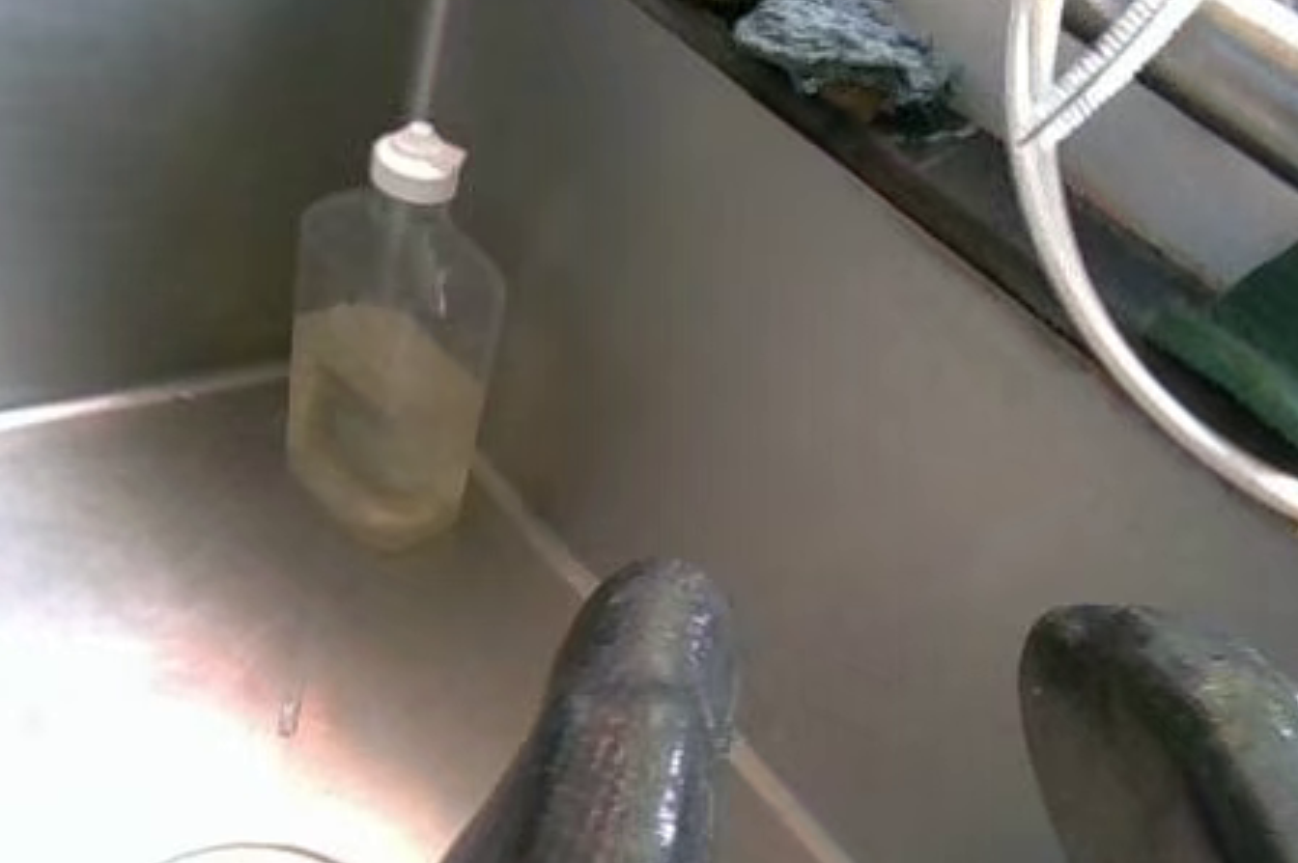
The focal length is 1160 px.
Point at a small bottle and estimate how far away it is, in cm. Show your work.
Pixel: (401, 299)
Edge pixels: (293, 327), (493, 342)
Span in the image = sqrt((493 - 293)**2 + (342 - 327)**2) = 201 px
Real span ~ 7.9 cm
Depth = focal length * real span / span in the image = 1160 * 7.9 / 201 = 45.6 cm
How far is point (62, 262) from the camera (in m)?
0.431
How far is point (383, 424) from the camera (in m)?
0.464
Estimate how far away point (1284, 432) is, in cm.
28.6
